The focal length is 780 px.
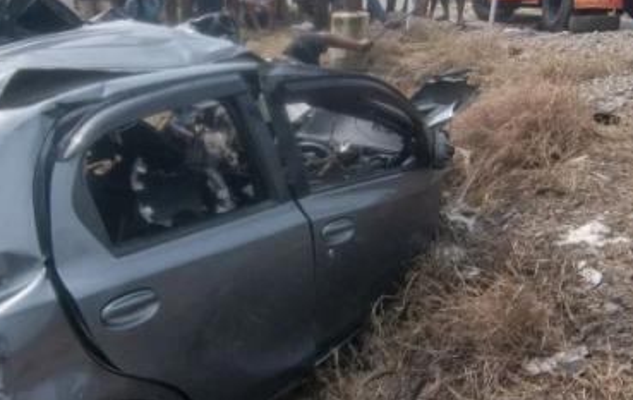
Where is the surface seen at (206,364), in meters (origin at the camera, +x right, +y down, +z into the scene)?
(-0.37, 0.55, 2.62)

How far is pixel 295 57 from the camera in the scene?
5.20 m

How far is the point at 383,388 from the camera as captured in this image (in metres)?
3.19

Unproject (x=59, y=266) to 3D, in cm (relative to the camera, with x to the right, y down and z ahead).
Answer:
(-73, 19, 215)

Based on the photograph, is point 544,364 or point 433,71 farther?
point 433,71

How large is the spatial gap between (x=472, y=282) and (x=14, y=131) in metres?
2.26

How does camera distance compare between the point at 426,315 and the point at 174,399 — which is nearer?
the point at 174,399

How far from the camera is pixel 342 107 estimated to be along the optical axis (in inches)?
136

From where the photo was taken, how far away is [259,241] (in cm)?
276

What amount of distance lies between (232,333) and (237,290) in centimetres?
15

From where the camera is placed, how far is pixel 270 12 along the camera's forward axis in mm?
11086

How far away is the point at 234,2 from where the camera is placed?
11109mm

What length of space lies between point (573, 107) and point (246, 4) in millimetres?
6370

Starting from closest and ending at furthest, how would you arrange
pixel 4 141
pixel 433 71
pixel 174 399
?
pixel 4 141 < pixel 174 399 < pixel 433 71

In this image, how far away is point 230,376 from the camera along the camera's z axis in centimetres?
274

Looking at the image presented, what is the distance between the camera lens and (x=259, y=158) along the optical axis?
2880mm

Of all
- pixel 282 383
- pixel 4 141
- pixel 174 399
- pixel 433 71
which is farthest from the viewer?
pixel 433 71

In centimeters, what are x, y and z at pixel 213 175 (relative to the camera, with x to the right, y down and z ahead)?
(-39, -9, 294)

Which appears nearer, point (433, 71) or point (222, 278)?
point (222, 278)

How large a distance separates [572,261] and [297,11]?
840cm

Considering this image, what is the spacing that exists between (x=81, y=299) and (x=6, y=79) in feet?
2.50

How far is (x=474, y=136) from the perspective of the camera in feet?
18.0

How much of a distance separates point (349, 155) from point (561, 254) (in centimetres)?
110
